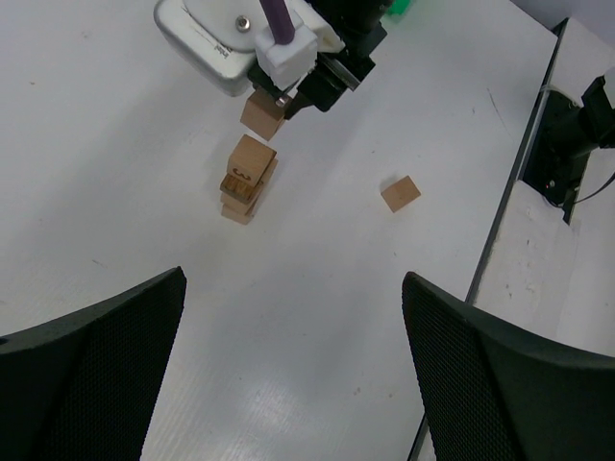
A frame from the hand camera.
Reading the scene left to right like a line of text, which comes first, the block seen at (x=402, y=192) or the plain wooden cube seen at (x=263, y=117)?
A) the block B) the plain wooden cube
-> B) the plain wooden cube
Which appears later when sweeping across the photo from left to right, the block seen at (x=402, y=192) or the plain wooden cube seen at (x=263, y=117)?
A) the plain wooden cube B) the block
-> B) the block
Under the rule 'ignore the plain wooden cube seen at (x=263, y=117) unless it is the farther of it and the block seen at (x=402, y=192) from the lens', is the plain wooden cube seen at (x=263, y=117) ignored?
A) no B) yes
-> B) yes
